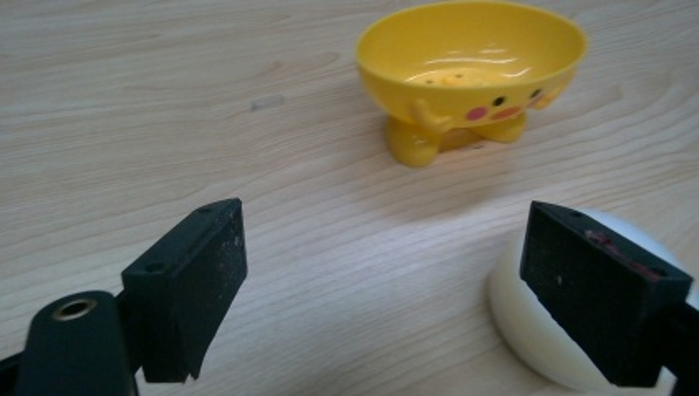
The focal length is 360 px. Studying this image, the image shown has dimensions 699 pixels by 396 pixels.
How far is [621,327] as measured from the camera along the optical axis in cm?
6.6

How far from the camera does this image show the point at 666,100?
0.830 feet

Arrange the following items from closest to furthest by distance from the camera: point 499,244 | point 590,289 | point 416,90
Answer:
1. point 590,289
2. point 416,90
3. point 499,244

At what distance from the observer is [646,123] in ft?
0.773

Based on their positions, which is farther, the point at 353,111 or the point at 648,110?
the point at 648,110

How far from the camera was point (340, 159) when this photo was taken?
19.9 centimetres

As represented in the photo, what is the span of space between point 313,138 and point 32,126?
0.514 ft

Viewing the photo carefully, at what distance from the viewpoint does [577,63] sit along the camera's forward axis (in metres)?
0.169

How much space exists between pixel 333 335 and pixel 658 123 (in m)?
0.253

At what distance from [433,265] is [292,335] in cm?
6.9

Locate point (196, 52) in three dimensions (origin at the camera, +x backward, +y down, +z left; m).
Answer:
(-0.249, -0.102, 0.107)

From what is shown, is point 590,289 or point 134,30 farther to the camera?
point 134,30

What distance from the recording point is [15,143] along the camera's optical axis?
0.189 metres

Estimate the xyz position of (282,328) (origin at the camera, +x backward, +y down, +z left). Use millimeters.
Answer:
(-143, 52, 27)

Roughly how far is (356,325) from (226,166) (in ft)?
0.350

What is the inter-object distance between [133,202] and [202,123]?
2.41 inches

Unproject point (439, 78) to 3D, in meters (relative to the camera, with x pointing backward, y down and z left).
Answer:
(-0.210, -0.070, -0.053)

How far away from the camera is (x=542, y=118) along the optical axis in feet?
0.760

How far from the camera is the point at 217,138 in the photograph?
0.202 meters

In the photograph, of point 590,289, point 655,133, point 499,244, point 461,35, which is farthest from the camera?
point 655,133

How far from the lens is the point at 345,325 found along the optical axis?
0.145 m

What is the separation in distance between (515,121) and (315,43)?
15.2 cm

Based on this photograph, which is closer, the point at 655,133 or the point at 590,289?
the point at 590,289
